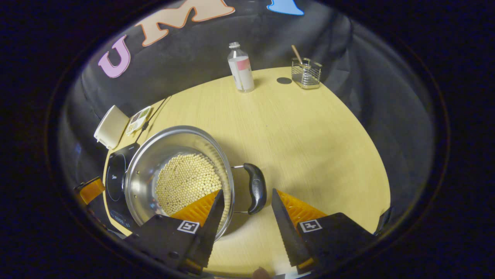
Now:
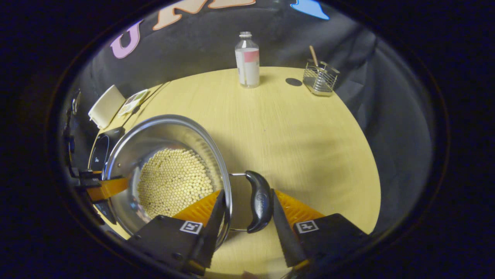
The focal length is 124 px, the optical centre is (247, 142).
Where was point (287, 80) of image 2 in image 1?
[278, 79]
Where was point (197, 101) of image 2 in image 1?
[202, 110]
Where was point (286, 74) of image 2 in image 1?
[276, 74]
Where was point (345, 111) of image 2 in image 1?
[336, 100]
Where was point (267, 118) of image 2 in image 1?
[267, 117]
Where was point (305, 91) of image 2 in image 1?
[296, 87]
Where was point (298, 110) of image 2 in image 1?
[292, 106]
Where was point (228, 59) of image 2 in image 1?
[221, 68]
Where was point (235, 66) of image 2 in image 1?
[230, 74]
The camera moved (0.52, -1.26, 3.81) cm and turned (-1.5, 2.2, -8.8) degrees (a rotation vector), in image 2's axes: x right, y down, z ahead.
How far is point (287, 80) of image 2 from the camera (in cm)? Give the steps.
Match in image 1: (278, 79)
Lens distortion: too large to triangulate
Depth ≈ 34.8 cm
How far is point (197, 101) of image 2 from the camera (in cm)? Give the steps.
Match in image 1: (202, 110)
Lens distortion: too large to triangulate
Depth ≈ 31.0 cm
